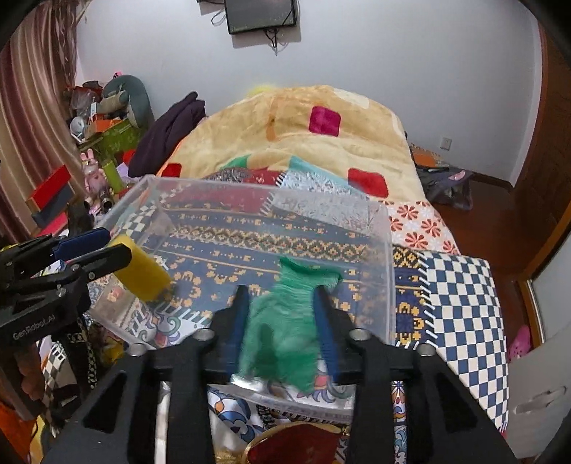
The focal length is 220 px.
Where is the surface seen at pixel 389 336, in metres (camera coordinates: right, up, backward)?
(0.055, -0.054, -0.100)

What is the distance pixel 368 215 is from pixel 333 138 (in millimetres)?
414

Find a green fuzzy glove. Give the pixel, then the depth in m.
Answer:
(286, 325), 0.157 m

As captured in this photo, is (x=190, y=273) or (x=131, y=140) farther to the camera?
(x=131, y=140)

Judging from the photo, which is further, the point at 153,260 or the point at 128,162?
the point at 128,162

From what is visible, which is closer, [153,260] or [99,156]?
[153,260]

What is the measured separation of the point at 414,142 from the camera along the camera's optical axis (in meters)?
1.294

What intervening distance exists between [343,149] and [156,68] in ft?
5.130

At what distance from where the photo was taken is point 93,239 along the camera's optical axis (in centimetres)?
14.3

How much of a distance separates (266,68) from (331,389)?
59.16 inches

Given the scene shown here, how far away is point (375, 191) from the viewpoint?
0.422 m

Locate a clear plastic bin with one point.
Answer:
(389,252)

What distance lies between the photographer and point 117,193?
32.14 inches

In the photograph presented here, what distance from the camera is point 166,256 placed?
0.766ft

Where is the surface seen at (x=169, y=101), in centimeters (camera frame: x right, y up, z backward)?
(-85.2, 98.1, -130.4)

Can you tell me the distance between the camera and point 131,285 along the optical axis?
155mm

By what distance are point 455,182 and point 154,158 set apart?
4.737ft

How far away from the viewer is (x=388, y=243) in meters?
0.146

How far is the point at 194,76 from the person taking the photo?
1.167 metres
